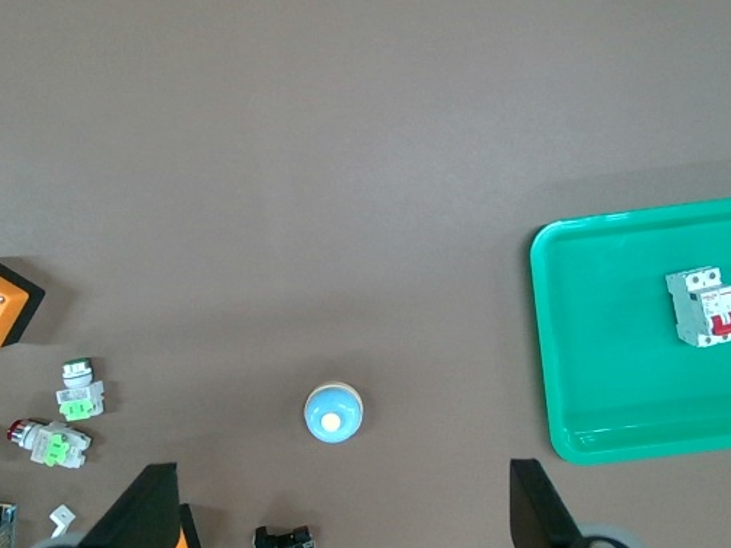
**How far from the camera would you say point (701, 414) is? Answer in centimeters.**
Its depth is about 61.3 centimeters.

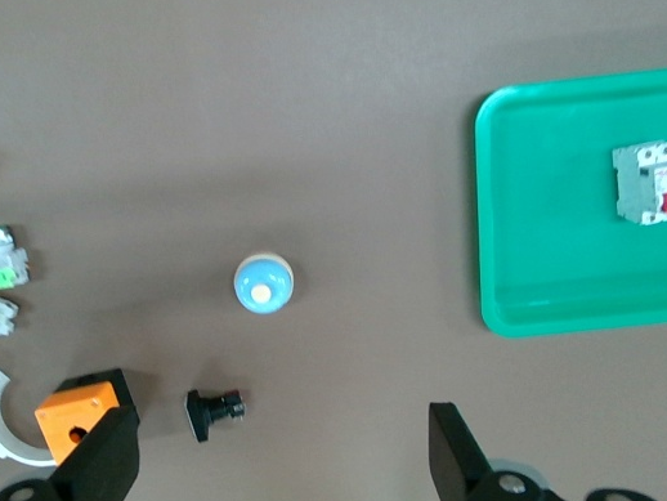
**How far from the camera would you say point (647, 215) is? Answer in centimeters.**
Its depth is about 49.7 centimeters.

